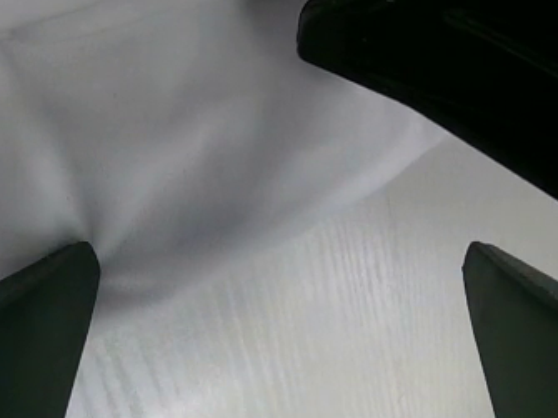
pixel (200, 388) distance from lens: 0.192 m
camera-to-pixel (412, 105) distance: 0.141 m
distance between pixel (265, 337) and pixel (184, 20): 0.098 m
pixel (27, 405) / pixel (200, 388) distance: 0.080 m
